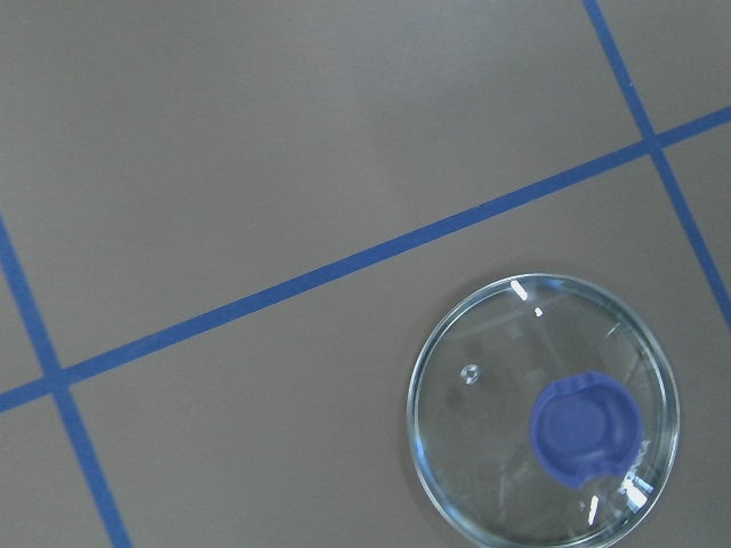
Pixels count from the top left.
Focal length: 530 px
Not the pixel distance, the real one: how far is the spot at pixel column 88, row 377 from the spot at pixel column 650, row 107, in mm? 394
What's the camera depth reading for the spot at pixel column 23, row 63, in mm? 308
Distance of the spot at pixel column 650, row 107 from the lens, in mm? 359
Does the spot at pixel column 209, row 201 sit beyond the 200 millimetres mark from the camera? yep
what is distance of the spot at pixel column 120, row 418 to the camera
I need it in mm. 301
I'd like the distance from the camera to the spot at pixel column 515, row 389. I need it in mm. 330
